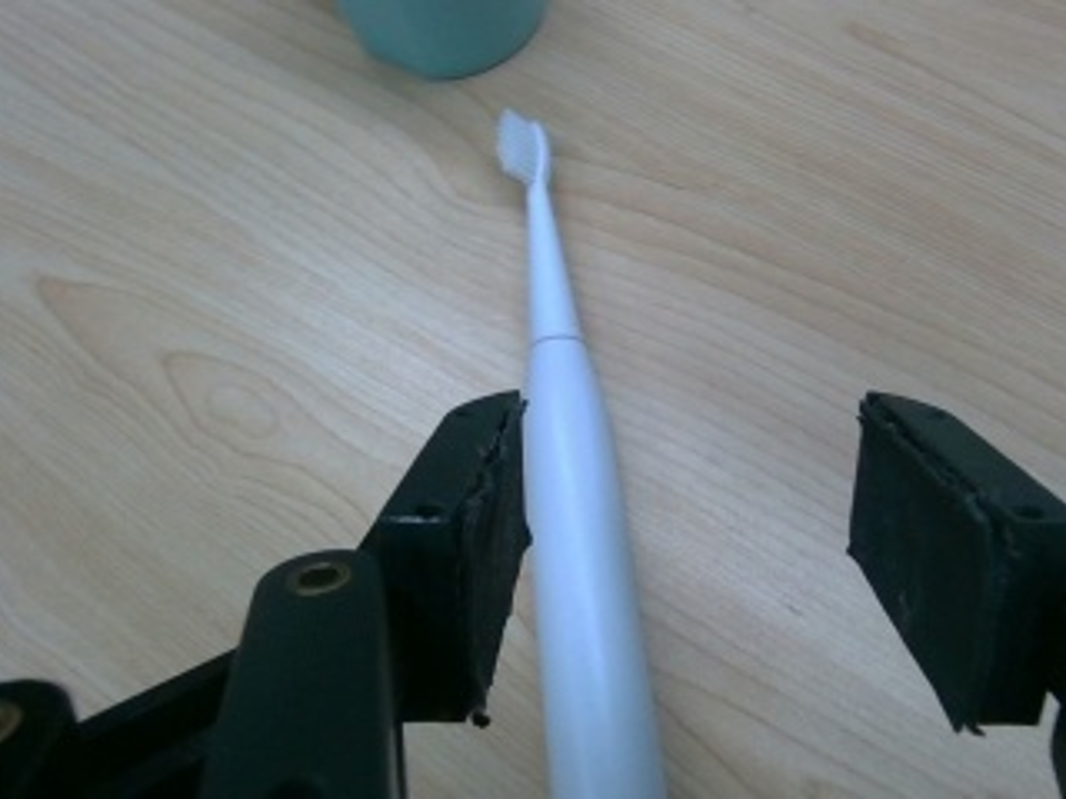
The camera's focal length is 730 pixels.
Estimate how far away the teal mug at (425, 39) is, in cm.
25.5
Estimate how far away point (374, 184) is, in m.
0.24
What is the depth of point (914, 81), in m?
0.25
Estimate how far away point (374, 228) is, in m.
0.23
